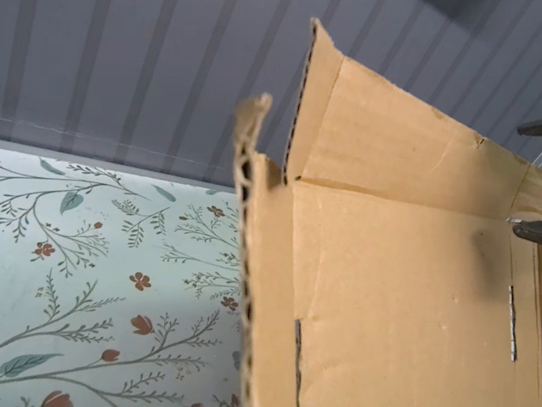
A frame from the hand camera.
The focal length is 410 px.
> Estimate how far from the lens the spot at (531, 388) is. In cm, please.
About 30.7 cm.
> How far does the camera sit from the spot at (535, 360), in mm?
315 mm from the camera.
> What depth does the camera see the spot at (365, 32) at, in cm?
Close to 49.9 cm.
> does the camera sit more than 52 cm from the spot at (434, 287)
no
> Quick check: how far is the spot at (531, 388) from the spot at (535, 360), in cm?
About 2.0 cm apart.
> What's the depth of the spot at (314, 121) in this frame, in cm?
14.2 cm.
